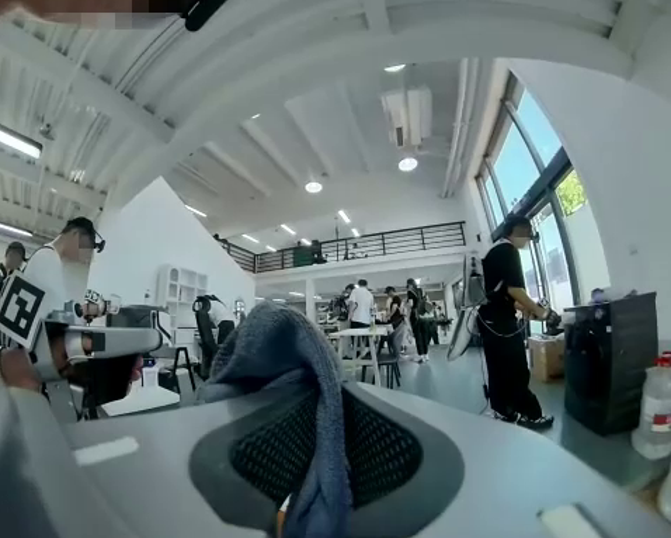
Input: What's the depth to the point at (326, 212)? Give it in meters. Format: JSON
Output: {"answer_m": 7.590}
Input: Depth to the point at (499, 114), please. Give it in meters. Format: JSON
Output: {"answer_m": 3.026}
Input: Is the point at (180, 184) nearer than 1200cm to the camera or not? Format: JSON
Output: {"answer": true}
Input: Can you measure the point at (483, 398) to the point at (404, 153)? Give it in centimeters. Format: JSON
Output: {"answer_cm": 597.5}
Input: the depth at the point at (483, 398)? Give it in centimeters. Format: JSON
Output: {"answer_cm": 171.8}
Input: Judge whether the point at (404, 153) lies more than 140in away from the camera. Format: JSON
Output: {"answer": true}
